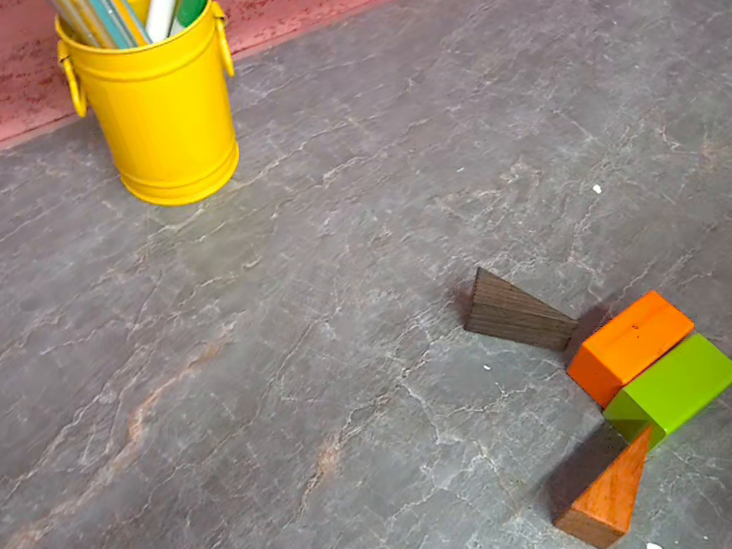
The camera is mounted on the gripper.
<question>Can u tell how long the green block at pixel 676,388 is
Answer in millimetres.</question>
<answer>68 millimetres</answer>
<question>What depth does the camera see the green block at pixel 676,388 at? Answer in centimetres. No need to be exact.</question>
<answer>30 centimetres</answer>
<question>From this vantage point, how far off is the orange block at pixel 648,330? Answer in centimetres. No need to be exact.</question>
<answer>32 centimetres</answer>
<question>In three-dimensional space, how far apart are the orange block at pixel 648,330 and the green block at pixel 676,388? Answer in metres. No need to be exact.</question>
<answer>0.03 metres</answer>
